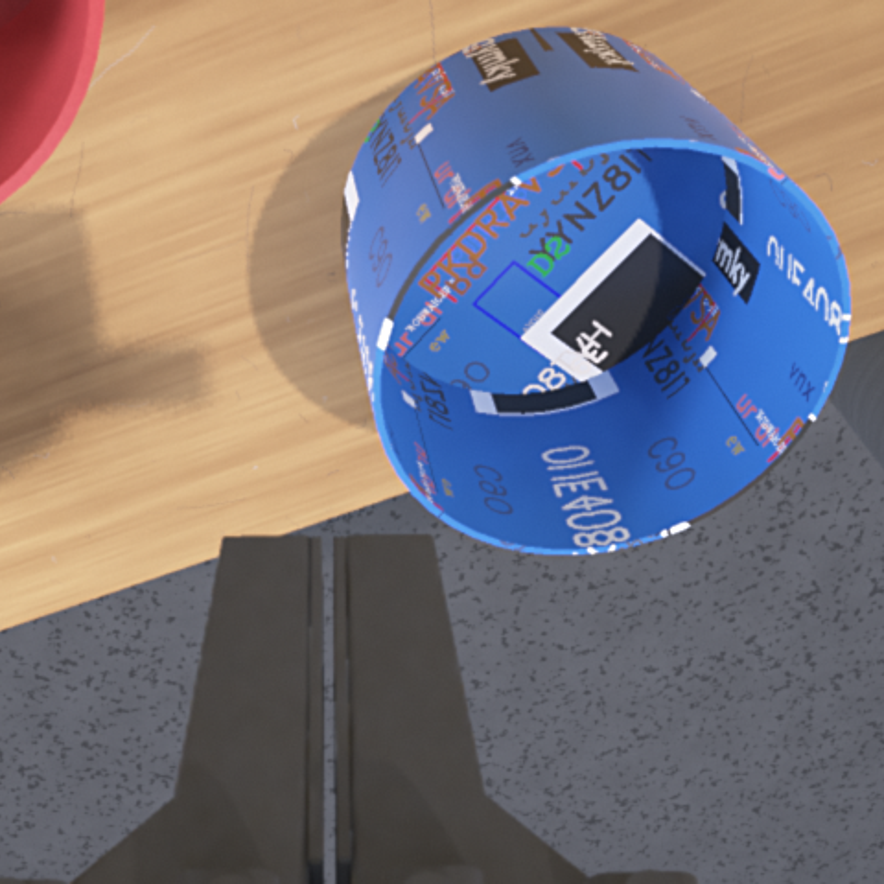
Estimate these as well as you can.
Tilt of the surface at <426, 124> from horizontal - 88 deg
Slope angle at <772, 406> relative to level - 89 deg
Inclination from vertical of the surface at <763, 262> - 2 deg
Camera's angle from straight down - 37 deg
